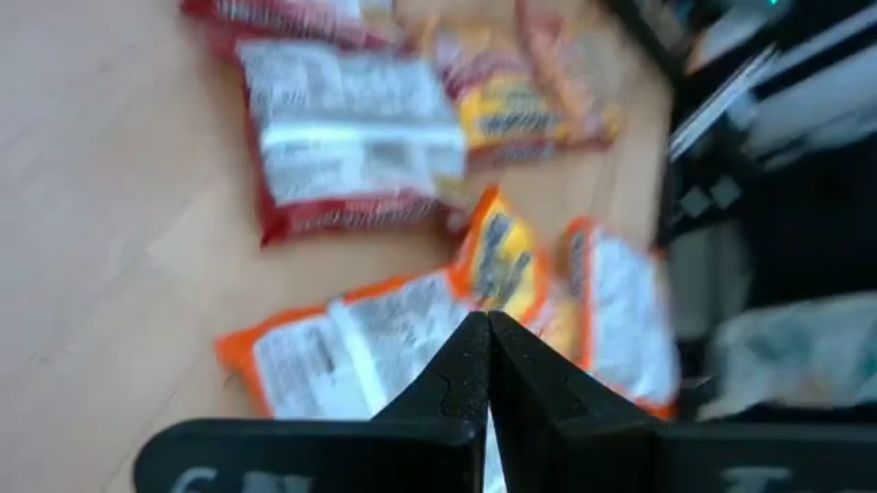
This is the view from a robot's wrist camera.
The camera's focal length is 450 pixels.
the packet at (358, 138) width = 0.118 m.
